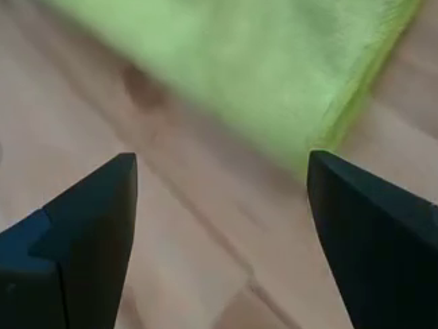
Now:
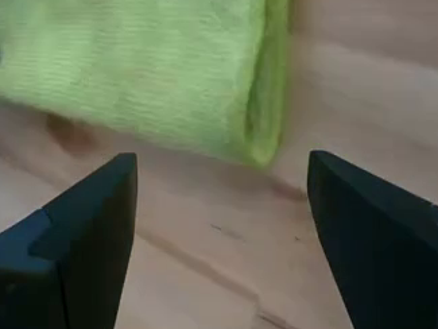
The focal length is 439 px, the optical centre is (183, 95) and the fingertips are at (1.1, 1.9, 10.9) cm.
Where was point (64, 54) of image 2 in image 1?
[171, 27]
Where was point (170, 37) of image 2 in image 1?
[275, 56]
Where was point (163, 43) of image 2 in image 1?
[267, 58]
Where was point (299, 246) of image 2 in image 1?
[311, 247]
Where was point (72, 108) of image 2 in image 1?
[160, 72]
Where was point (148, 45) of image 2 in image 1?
[254, 53]
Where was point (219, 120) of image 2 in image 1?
[297, 137]
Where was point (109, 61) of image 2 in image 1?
[212, 50]
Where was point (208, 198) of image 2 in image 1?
[246, 185]
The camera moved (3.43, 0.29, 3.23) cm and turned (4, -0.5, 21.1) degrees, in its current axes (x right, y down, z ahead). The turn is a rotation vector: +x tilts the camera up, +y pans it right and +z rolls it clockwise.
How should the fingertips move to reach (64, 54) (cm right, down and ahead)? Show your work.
In image 1: (171, 27)
Lens distortion: small
Without the rotation = (171, 27) rotated by (-4, 0.5, -21.1) degrees = (157, 66)
Parallax in x = 157 - 64 = 93 px
Pixels from centre = 157 - 183 = -26 px
Depth = (focal length × move right - pixels from centre × move ahead) / parallax = (439 × 3.43 - (-26) × 3.23) / 93 = (1505.77 - (-83.98)) / 93 = 1589.75 / 93 = 17.1 cm
Right of the camera = (x - centre x) × depth / focal length = (64 - 183) × 17.1 / 439 = -4.6 cm
Down from the camera = (y - centre y) × depth / focal length = (54 - 95) × 17.1 / 439 = -1.6 cm
From the fingertips = (right, down, depth) - fingertips = (-4.6, -1.6, 17.1) - (1.1, 1.9, 10.9) = (-5.7, -3.5, 6.2) cm
Would the fingertips close on that exact spot? no
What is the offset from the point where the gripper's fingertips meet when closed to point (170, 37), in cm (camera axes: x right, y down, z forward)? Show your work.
In image 1: (275, 56)
Lens distortion: small
Without the rotation = (275, 56) rotated by (-4, 0.5, -21.1) degrees = (264, 55)
Parallax in x = 264 - 170 = 94 px
Pixels from centre = 264 - 183 = 81 px
Depth = (focal length × move right - pixels from centre × move ahead) / parallax = (439 × 3.43 - 81 × 3.23) / 94 = (1505.77 - 261.63) / 94 = 1244.14 / 94 = 13.2 cm
Right of the camera = (x - centre x) × depth / focal length = (170 - 183) × 13.2 / 439 = -0.4 cm
Down from the camera = (y - centre y) × depth / focal length = (37 - 95) × 13.2 / 439 = -1.7 cm
From the fingertips = (right, down, depth) - fingertips = (-0.4, -1.7, 13.2) - (1.1, 1.9, 10.9) = (-1.5, -3.6, 2.3) cm
Would the fingertips close on that exact spot? no
